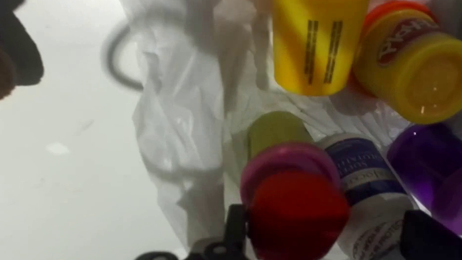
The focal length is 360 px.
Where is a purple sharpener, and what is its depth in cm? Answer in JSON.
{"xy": [455, 180], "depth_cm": 18.9}
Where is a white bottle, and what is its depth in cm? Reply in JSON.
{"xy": [370, 199], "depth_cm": 16.8}
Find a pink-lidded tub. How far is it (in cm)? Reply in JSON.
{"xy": [287, 156], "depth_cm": 16.4}
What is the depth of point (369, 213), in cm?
16.4
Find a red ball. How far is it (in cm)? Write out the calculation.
Pixel: (297, 220)
Opposite edges: (254, 195), (333, 244)
Size in pixels = √((333 − 254)² + (244 − 195)²) = 93 px
Real size ≈ 3.8 cm
Depth = focal length × real size ÷ size in pixels = 360 × 3.8 ÷ 93 = 14.7 cm
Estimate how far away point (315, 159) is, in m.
0.164
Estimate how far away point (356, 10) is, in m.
0.145
